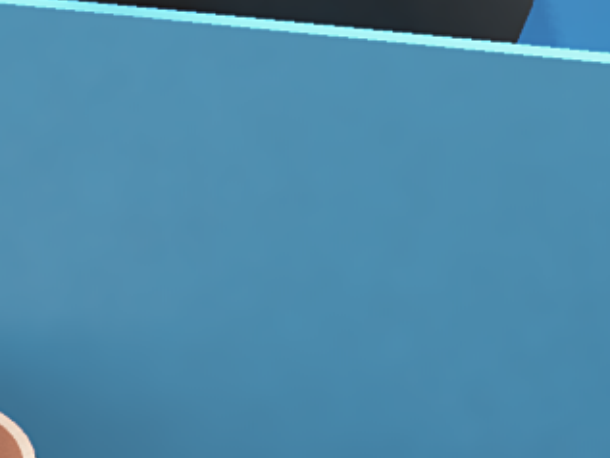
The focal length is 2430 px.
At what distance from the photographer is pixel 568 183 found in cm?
59.1

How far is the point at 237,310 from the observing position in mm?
634

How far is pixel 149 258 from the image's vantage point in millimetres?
631

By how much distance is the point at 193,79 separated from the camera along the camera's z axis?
0.597 metres

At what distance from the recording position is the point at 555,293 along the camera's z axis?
0.610 m
